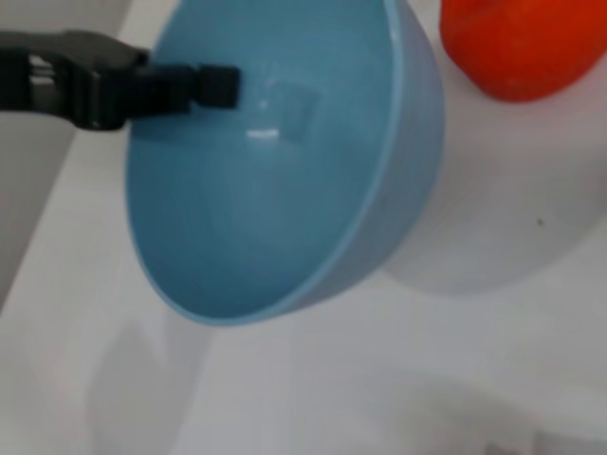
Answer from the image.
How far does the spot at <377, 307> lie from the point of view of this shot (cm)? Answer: 29.9 cm or so.
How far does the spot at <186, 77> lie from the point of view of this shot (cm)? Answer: 28.0 cm or so.
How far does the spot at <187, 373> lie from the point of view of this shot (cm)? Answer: 38.7 cm or so.
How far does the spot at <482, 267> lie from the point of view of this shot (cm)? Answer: 26.7 cm or so.
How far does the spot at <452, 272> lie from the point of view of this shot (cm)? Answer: 27.7 cm or so.
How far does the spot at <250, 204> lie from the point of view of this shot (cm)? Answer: 30.6 cm or so.
